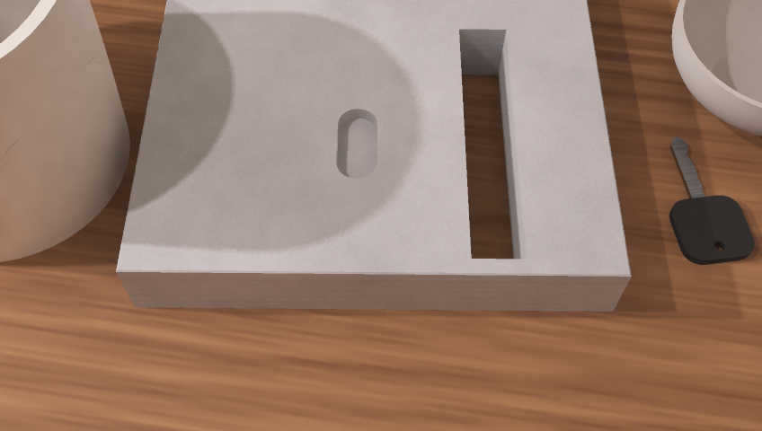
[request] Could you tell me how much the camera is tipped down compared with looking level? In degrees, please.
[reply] Roughly 58°.
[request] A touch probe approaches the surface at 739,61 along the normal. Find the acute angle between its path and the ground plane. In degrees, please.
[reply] Roughly 90°.
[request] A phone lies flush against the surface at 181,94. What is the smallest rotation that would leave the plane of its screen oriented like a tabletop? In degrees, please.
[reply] Roughly 0°.
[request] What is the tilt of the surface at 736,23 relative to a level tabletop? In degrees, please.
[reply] Roughly 40°.
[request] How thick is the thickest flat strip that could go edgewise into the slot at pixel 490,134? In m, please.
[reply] Roughly 0.019 m.
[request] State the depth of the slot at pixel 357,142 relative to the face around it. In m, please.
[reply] Roughly 0.005 m.
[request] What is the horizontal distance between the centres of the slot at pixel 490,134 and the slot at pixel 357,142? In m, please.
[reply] Roughly 0.048 m.
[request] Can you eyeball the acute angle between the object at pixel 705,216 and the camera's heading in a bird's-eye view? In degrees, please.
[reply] Roughly 9°.
